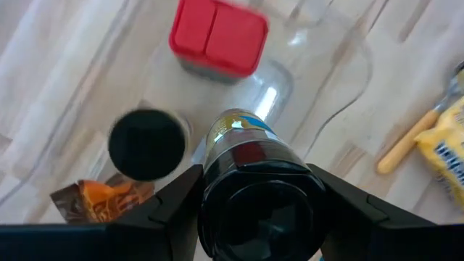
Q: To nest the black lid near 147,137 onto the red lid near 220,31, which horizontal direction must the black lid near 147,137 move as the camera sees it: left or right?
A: right
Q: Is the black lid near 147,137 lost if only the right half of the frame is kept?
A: yes
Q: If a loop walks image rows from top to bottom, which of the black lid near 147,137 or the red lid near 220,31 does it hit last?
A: the black lid
